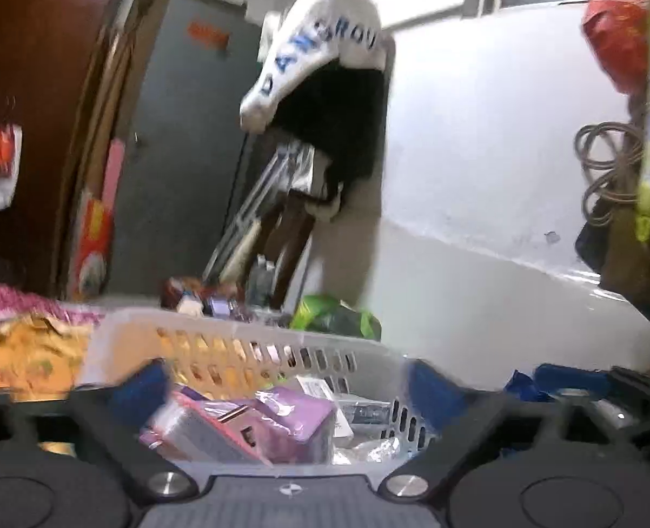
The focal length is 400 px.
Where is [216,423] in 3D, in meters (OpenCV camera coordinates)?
(-0.055, 0.083, 0.192)

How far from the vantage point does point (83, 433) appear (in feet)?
0.231

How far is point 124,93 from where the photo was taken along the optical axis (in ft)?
7.104

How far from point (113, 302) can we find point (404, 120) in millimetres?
1996

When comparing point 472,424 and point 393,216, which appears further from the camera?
point 393,216

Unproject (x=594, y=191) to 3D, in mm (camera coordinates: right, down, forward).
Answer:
(404, -108, 496)

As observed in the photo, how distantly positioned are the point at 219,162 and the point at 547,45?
2.147m

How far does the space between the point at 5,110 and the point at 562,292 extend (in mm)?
2446

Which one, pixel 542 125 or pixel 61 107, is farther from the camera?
pixel 61 107

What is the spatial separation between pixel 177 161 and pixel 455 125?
188.2 centimetres

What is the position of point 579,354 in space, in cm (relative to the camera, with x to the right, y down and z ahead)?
(50.4, 17.1, 66.2)

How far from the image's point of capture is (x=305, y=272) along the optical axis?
1623mm

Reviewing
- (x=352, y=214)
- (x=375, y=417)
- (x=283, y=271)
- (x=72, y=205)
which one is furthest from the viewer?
(x=72, y=205)

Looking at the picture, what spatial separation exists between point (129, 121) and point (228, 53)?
2.544ft

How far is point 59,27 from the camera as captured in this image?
1.516 m

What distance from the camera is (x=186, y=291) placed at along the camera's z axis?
1.574 m

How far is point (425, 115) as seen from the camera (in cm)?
114.7

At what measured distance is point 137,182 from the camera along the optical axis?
7.493 ft

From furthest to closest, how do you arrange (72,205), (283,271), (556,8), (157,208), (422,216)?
(157,208), (72,205), (283,271), (422,216), (556,8)

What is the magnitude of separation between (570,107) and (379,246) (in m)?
0.716

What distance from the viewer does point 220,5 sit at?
86.94 inches

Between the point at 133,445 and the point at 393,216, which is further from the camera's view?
the point at 393,216

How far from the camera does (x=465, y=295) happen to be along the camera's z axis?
94.4 centimetres
